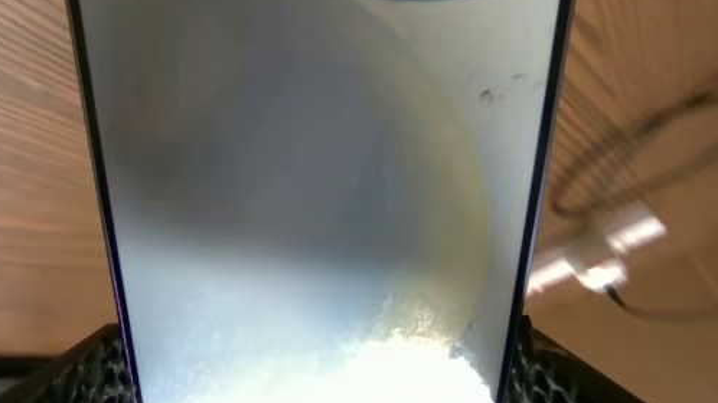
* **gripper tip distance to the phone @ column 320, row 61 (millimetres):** 57
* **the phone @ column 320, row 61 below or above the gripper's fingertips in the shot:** above
